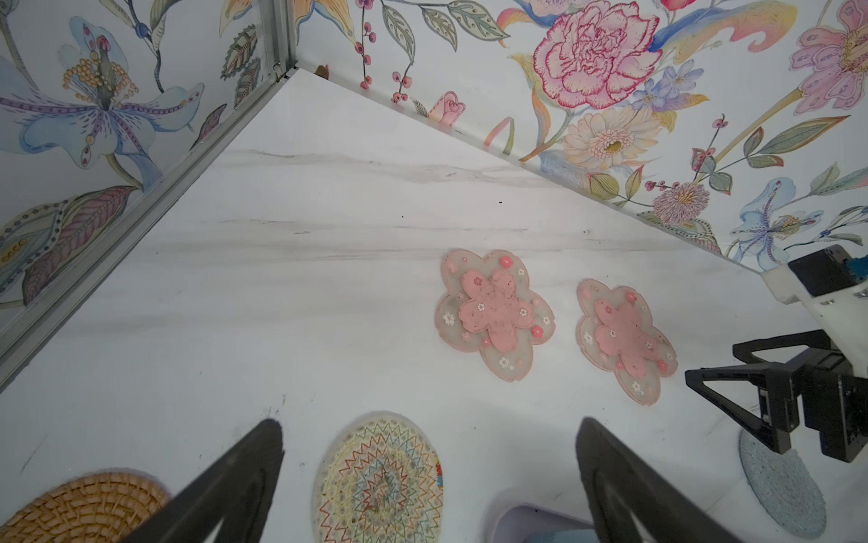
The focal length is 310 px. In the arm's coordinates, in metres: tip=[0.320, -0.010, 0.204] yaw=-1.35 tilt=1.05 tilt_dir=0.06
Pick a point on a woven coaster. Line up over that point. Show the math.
Woven coaster: at (378, 489)
Where the gripper would land: (360, 460)
Gap right in the picture ≈ 0.015 m
Gap up in the picture ≈ -0.019 m
Picture right, in the arm's axes = (cos(yaw), sin(yaw)) = (cos(-1.35), sin(-1.35)) = (0.219, -0.976)
Picture up, in the arm's axes = (-sin(yaw), cos(yaw)) = (0.976, 0.219)
Move = gap right · picture right + gap up · picture up = 0.015 · (0.219, -0.976) + (-0.019) · (0.976, 0.219) = (-0.015, -0.019) m
Goal = tip + move = (0.320, -0.010) + (-0.015, -0.019) = (0.305, -0.029) m
Distance to move = √((-0.015)² + (-0.019)²) = 0.024 m
Lined up already (within 0.02 m)? 0.024 ≥ 0.02, so no
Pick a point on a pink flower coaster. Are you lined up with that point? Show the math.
Pink flower coaster: at (492, 317)
Where the gripper would land: (360, 460)
Gap right in the picture ≈ 0.137 m
Gap up in the picture ≈ 0.133 m
Picture right, in the arm's axes = (cos(yaw), sin(yaw)) = (cos(-1.35), sin(-1.35)) = (0.219, -0.976)
Picture up, in the arm's axes = (-sin(yaw), cos(yaw)) = (0.976, 0.219)
Move = gap right · picture right + gap up · picture up = 0.137 · (0.219, -0.976) + 0.133 · (0.976, 0.219) = (0.160, -0.105) m
Goal = tip + move = (0.320, -0.010) + (0.160, -0.105) = (0.480, -0.115) m
Distance to move = √(0.160² + (-0.105)²) = 0.191 m
Lined up (within 0.02 m)? 0.191 ≥ 0.02, so no
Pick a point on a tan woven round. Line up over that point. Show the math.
Tan woven round: at (95, 507)
Where the gripper would land: (360, 460)
Gap right in the picture ≈ -0.167 m
Gap up in the picture ≈ -0.025 m
Picture right, in the arm's axes = (cos(yaw), sin(yaw)) = (cos(-1.35), sin(-1.35)) = (0.219, -0.976)
Picture up, in the arm's axes = (-sin(yaw), cos(yaw)) = (0.976, 0.219)
Move = gap right · picture right + gap up · picture up = -0.167 · (0.219, -0.976) + (-0.025) · (0.976, 0.219) = (-0.061, 0.158) m
Goal = tip + move = (0.320, -0.010) + (-0.061, 0.158) = (0.259, 0.148) m
Distance to move = √((-0.061)² + 0.158²) = 0.169 m
Lined up already (within 0.02 m)? 0.169 ≥ 0.02, so no
